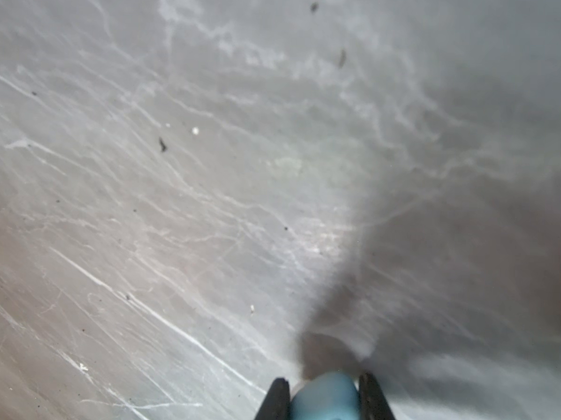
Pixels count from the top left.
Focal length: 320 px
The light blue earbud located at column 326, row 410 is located 1.0 centimeters from the end effector's fingertips.
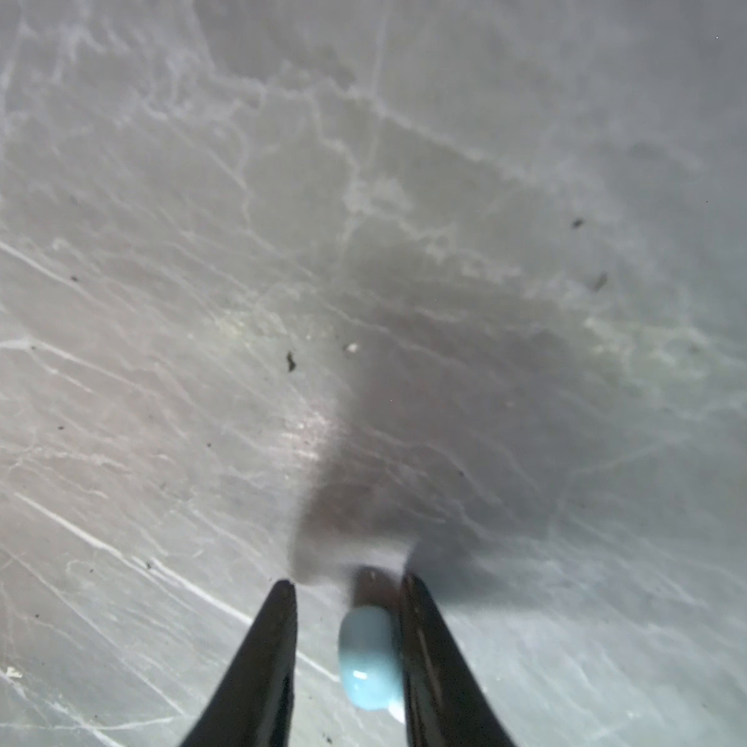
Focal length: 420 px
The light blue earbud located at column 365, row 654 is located 1.1 centimeters from the end effector's fingertips.
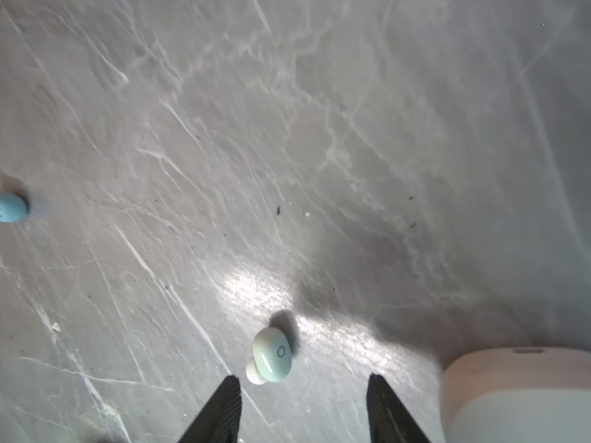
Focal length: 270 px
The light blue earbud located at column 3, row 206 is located 18.2 centimeters from the end effector's fingertips.
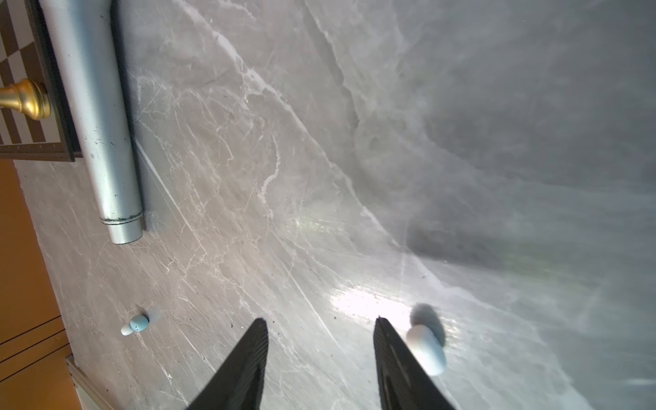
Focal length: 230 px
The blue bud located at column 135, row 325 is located 28.7 centimeters from the end effector's fingertips.
